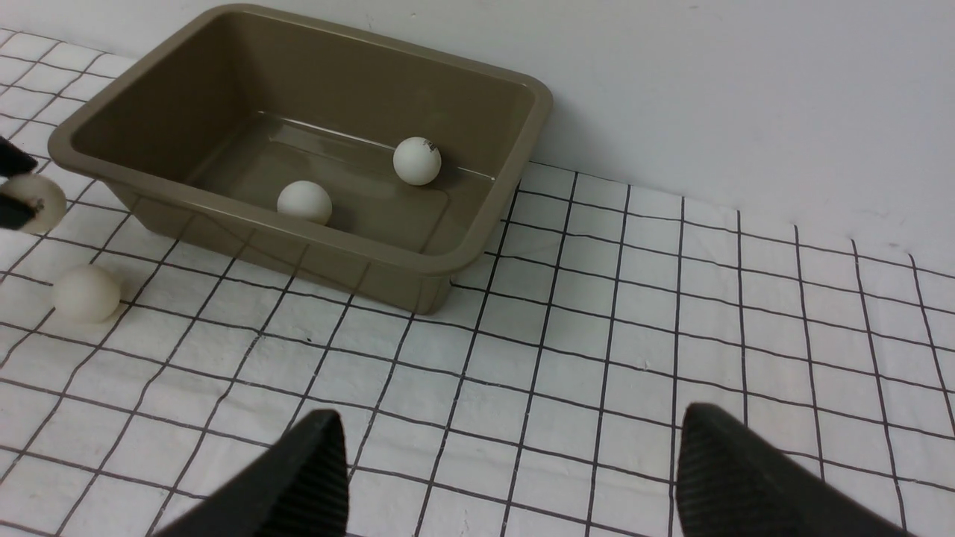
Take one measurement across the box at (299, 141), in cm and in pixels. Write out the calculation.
Real span ~ 30.6 cm
Endpoints: (109, 85), (506, 204)
Apparent span = sqrt((506 - 109)**2 + (204 - 85)**2) = 414 px
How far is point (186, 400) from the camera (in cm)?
43.5
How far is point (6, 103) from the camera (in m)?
0.614
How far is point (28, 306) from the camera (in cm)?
47.1
